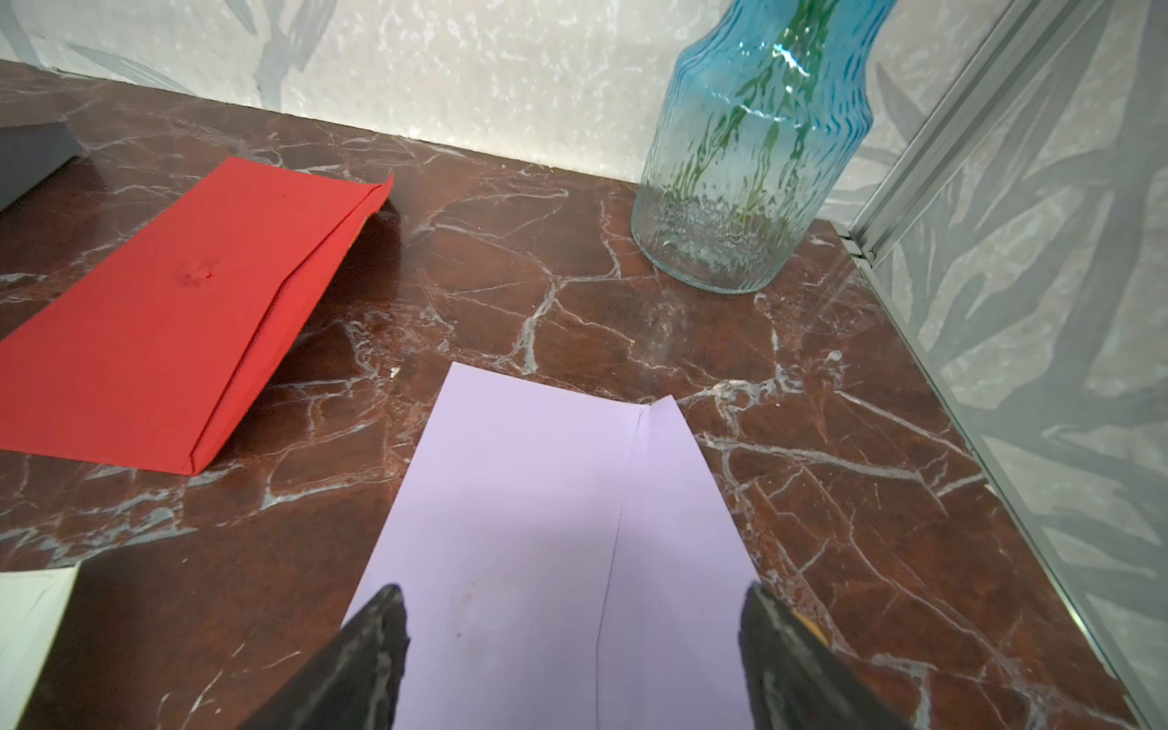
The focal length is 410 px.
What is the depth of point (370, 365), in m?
0.216
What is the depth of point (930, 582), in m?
0.197
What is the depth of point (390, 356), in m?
0.221
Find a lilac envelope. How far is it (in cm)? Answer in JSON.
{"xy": [536, 505], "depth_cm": 18.7}
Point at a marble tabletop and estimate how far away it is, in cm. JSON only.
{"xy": [854, 538], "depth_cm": 20.4}
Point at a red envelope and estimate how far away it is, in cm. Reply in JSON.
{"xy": [158, 317], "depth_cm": 21.1}
